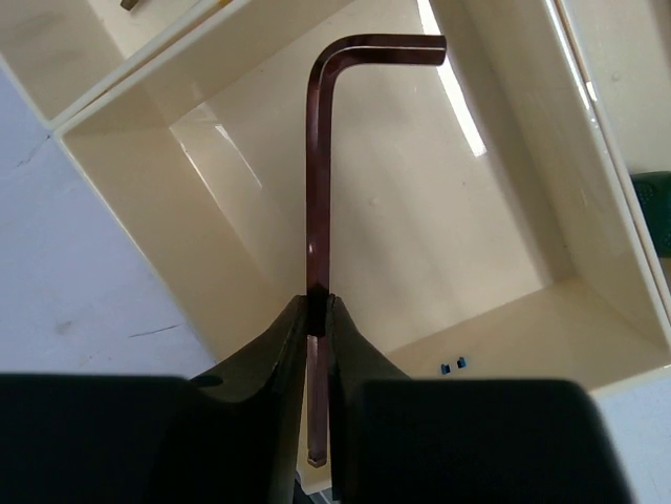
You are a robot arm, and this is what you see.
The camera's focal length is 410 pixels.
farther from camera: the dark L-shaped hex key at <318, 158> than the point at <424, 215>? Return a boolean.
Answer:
False
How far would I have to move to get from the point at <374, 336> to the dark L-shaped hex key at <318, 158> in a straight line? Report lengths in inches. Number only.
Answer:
2.2
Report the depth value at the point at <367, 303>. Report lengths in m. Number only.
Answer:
0.216
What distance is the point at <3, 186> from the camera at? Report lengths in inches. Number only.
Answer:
8.6
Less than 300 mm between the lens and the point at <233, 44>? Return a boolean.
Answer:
True
